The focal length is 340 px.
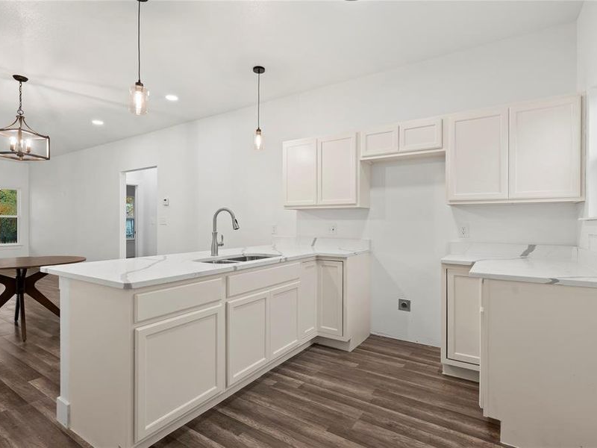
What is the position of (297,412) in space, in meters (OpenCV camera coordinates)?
(-0.01, 1.13, 2.02)

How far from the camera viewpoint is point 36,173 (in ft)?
26.1

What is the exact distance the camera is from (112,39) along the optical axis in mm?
2735

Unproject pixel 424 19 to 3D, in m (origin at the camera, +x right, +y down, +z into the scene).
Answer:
(0.95, -1.53, 2.53)

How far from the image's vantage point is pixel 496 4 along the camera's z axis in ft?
7.81

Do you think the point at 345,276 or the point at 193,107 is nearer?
the point at 345,276

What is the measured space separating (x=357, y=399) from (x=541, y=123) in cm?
230

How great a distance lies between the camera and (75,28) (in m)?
2.56

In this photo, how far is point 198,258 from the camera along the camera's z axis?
8.28 ft

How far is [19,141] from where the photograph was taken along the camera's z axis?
3.47 metres

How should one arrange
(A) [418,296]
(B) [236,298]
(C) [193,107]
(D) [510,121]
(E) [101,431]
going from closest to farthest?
(E) [101,431], (B) [236,298], (D) [510,121], (A) [418,296], (C) [193,107]

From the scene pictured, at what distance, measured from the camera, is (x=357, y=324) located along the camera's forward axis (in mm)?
3120

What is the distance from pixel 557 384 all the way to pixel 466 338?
796 mm

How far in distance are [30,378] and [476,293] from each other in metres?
3.26

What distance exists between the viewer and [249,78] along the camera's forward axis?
350 centimetres

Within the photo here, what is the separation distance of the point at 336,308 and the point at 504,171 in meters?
1.73

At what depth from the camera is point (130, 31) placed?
2.63m

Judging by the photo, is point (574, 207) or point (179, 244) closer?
point (574, 207)

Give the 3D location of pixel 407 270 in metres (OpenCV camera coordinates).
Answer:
(1.04, 0.45, 3.23)

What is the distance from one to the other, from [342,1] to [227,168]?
264 cm

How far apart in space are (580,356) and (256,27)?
289 centimetres

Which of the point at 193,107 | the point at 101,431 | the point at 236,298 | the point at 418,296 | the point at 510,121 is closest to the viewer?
the point at 101,431
